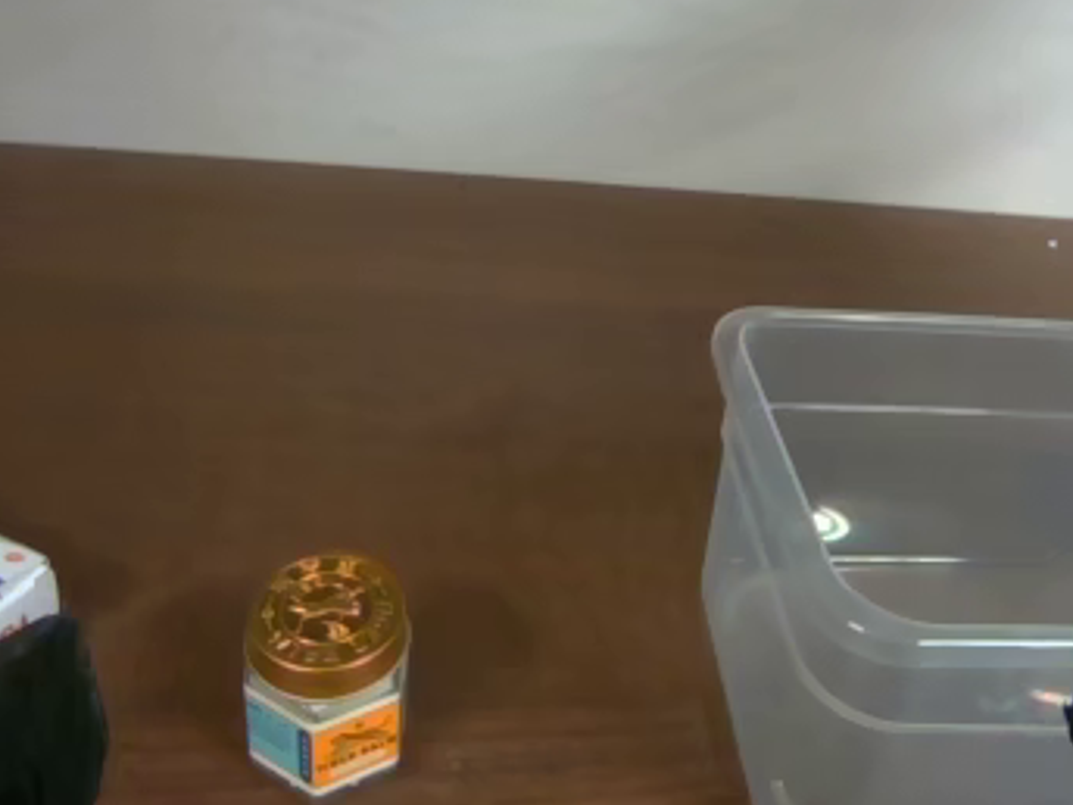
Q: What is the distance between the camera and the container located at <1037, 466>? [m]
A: about 0.348 m
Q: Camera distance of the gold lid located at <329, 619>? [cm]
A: about 24.5 cm
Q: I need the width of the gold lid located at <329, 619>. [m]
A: about 0.038 m
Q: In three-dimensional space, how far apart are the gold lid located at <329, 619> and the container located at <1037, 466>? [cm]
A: about 24.0 cm
